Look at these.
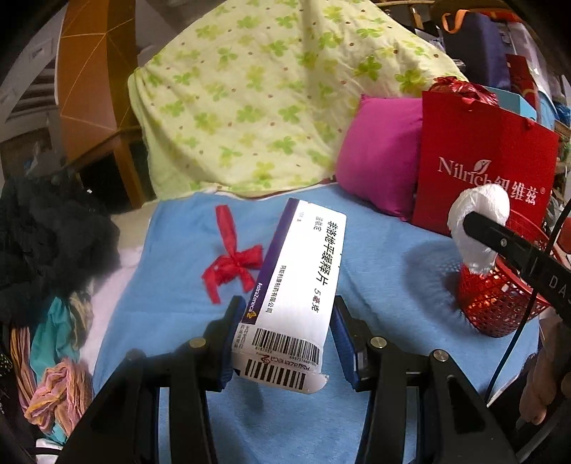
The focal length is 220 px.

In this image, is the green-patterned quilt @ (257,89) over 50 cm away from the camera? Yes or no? yes
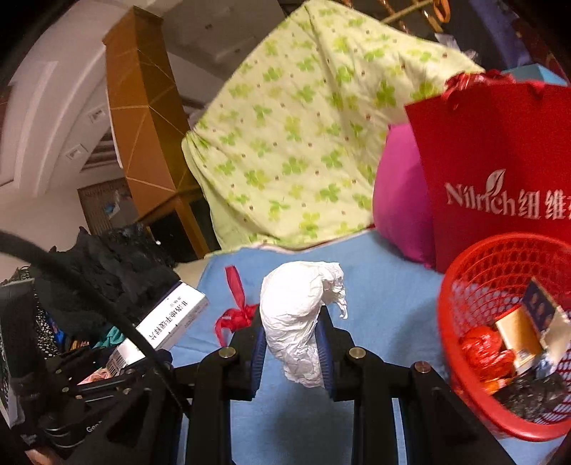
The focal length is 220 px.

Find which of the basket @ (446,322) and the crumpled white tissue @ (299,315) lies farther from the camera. the basket
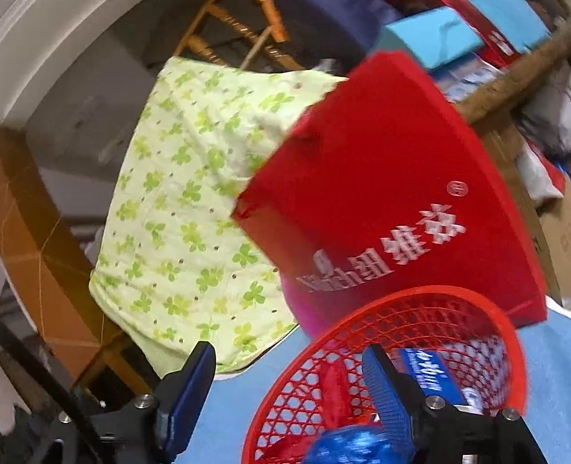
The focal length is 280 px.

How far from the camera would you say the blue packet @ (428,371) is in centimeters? 20.0 cm
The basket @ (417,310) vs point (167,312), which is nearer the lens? the basket @ (417,310)
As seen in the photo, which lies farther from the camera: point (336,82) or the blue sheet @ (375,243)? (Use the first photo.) point (336,82)
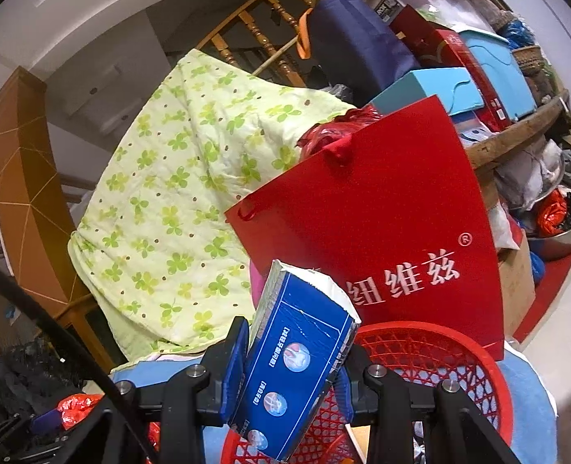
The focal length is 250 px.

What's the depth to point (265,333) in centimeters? 9.8 cm
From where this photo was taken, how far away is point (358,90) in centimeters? 59.5 cm
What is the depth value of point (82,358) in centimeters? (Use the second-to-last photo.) 99.7 cm
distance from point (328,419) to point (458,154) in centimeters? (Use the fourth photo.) 33.4 cm
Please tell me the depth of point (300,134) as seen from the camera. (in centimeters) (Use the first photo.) 92.7 cm
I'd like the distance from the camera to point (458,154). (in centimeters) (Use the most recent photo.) 16.8 cm
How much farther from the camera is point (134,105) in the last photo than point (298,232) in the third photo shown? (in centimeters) 226.0 cm
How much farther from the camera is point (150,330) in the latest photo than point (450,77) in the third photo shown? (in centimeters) 46.5 cm
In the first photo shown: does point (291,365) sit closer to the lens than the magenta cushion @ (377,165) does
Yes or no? yes
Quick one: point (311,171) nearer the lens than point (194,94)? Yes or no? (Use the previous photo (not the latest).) yes
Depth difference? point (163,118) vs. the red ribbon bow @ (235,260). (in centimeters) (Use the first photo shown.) 37.3 cm
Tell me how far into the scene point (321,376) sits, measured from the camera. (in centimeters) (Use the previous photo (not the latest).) 26.2 cm
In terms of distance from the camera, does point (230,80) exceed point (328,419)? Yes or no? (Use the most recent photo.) yes
